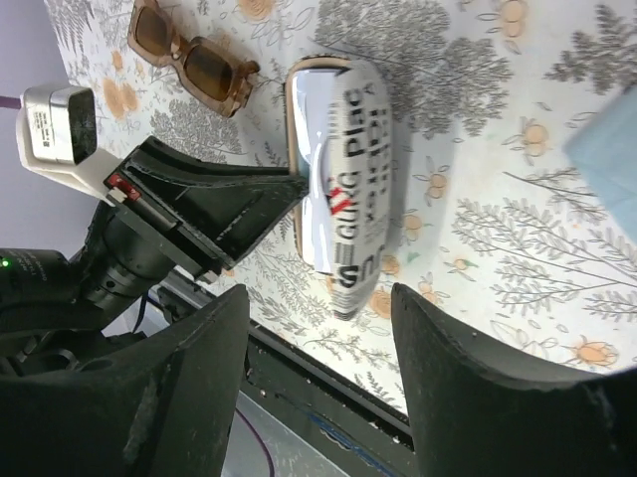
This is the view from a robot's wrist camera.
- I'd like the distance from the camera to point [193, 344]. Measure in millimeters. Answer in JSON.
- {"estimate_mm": 87}
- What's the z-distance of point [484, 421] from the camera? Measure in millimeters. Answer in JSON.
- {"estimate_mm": 62}
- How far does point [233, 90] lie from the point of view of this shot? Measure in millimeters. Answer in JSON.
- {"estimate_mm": 297}
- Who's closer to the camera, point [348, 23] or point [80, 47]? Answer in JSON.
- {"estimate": "point [348, 23]"}
